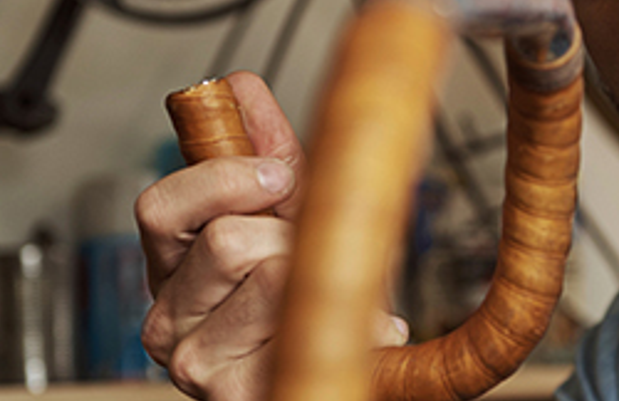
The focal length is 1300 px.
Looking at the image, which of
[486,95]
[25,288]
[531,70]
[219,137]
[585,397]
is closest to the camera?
[531,70]

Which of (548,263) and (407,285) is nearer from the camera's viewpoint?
(548,263)

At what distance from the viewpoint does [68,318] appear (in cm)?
142

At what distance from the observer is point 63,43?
1.47 m

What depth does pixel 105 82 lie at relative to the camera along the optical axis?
64.5 inches

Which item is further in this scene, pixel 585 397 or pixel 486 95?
pixel 486 95

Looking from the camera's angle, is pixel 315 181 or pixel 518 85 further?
pixel 518 85

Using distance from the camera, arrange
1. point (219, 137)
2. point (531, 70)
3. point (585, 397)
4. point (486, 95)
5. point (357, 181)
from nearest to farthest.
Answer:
point (357, 181), point (531, 70), point (219, 137), point (585, 397), point (486, 95)

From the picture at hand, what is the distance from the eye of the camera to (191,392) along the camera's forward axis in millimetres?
661

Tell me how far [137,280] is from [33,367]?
142mm

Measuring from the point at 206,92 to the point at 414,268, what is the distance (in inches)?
38.1

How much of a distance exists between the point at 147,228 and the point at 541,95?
0.23 metres

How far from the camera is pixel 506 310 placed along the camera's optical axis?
533 millimetres

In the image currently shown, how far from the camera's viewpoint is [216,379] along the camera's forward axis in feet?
2.09

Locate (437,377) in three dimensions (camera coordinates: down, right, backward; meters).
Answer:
(0.08, 0.05, -0.55)

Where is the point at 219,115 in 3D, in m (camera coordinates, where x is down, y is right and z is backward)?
(-0.04, -0.04, -0.63)

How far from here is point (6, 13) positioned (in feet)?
5.26

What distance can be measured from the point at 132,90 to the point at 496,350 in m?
1.16

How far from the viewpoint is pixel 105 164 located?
5.31ft

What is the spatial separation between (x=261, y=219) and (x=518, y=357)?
150 mm

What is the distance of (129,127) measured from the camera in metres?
1.63

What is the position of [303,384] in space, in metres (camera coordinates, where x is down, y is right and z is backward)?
(0.04, 0.00, -0.27)

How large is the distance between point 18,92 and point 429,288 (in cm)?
53
